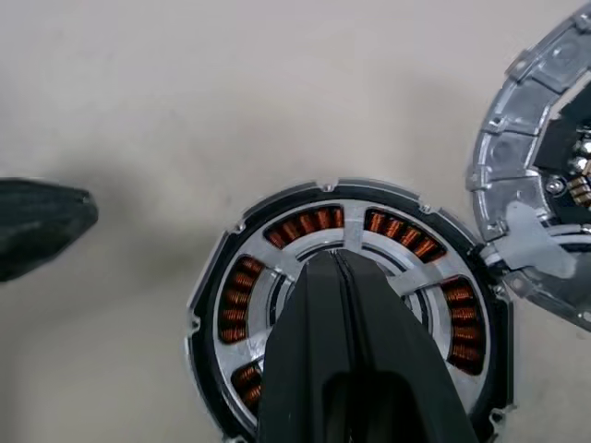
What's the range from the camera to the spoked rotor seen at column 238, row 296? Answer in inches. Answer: Somewhere near 4.2 inches.
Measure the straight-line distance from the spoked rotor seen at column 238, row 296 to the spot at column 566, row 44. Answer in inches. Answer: It's about 4.7 inches.
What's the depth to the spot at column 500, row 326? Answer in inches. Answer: I'd say 3.9 inches.
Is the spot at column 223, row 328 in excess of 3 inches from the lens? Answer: yep
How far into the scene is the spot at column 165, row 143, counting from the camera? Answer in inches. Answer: Around 6.5 inches.
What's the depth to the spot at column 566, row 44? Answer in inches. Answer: About 4.1 inches.
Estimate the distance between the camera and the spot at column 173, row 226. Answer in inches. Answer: Looks like 5.7 inches.
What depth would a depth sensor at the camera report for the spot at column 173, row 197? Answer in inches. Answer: Maybe 6.0 inches.
